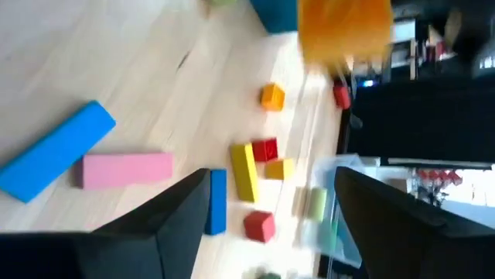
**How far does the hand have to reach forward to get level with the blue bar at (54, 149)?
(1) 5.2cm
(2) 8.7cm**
1

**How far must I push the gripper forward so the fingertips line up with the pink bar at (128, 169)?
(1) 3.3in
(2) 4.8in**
1

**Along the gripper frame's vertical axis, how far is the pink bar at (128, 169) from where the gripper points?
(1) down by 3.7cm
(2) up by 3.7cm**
1

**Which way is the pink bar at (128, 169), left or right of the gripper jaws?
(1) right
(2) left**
2

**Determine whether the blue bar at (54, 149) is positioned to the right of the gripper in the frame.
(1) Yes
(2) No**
2

